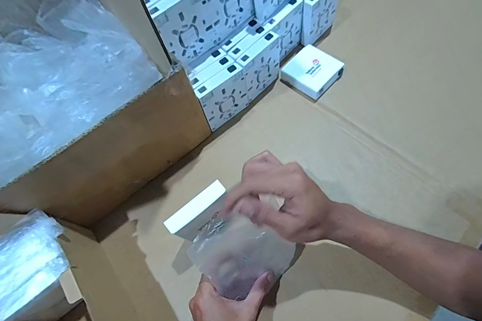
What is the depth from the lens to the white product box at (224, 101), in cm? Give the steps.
Edge pixels: (203, 110), (245, 81)
Real span across the line of sight: about 8.6 cm
Span in the image = sqrt((245 - 203)^2 + (110 - 81)^2) = 51 px
Focal length: about 260 px
Distance from the camera = focal length * real span / span in the image = 260 * 8.6 / 51 = 43.8 cm
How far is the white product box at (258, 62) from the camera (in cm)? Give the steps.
Edge pixels: (272, 32), (250, 102)
Real span across the line of sight: about 12.9 cm
Span in the image = sqrt((272 - 250)^2 + (102 - 32)^2) = 73 px
Distance from the camera = focal length * real span / span in the image = 260 * 12.9 / 73 = 45.9 cm
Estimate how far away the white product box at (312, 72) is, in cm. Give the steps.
Edge pixels: (291, 58), (332, 84)
Real span across the line of sight: about 9.2 cm
Span in the image = sqrt((332 - 291)^2 + (84 - 58)^2) = 49 px
Distance from the camera = focal length * real span / span in the image = 260 * 9.2 / 49 = 48.8 cm
